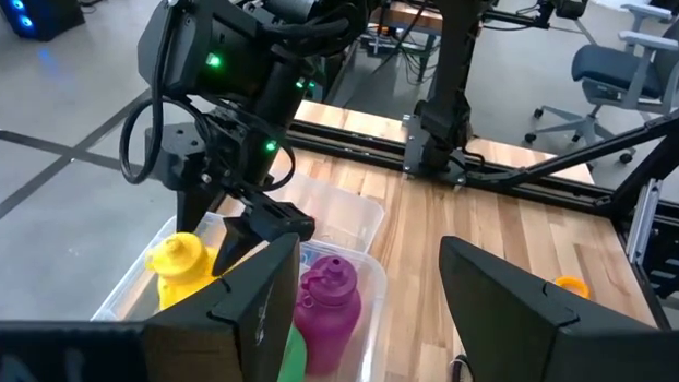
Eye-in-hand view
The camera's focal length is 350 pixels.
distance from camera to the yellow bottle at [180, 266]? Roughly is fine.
About 32 cm
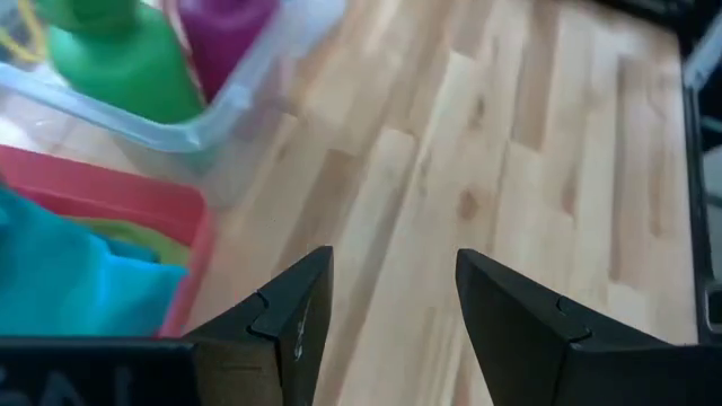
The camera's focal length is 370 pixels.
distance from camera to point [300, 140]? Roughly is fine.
About 37 cm
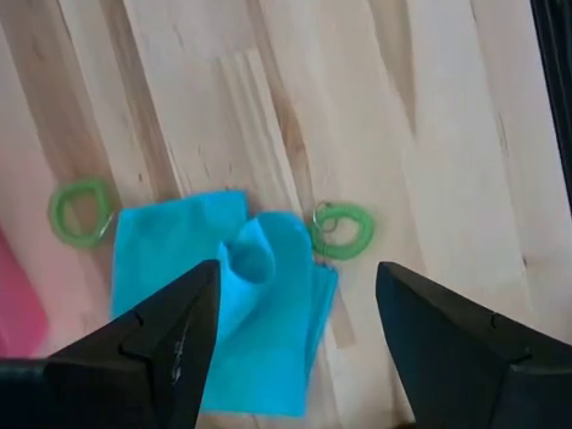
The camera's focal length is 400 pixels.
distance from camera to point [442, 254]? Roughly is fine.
About 34 cm
